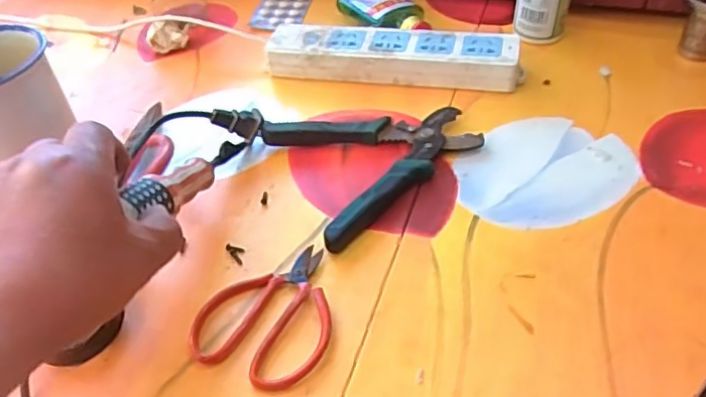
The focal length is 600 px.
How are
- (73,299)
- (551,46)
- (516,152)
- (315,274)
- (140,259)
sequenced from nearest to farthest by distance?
(73,299) < (140,259) < (315,274) < (516,152) < (551,46)

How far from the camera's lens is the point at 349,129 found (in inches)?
19.18

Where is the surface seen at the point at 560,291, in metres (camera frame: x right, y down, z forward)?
(0.131, 0.059, 0.378)

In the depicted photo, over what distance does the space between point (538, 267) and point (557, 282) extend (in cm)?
1.6

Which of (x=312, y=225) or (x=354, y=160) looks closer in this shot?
(x=312, y=225)

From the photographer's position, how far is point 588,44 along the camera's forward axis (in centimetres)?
57.8

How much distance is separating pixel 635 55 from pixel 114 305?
504mm

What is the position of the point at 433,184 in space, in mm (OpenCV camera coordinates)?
(60, -10, 452)

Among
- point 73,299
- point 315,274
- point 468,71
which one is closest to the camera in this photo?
point 73,299

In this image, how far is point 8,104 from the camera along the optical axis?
443mm

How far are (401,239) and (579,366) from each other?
0.138 meters

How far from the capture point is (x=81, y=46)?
647 mm

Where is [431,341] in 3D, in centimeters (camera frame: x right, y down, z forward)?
(4.7, 8.5, 35.7)

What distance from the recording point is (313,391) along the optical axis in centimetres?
33.7

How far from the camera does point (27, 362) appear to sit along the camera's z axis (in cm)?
25.4

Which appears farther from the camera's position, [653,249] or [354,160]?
[354,160]

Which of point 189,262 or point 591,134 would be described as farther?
point 591,134

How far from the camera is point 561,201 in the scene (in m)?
0.433

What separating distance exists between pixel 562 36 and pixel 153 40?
1.337 ft

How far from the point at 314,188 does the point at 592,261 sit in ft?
0.675

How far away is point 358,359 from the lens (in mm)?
350

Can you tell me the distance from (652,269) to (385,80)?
275mm

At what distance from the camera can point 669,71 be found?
0.551m
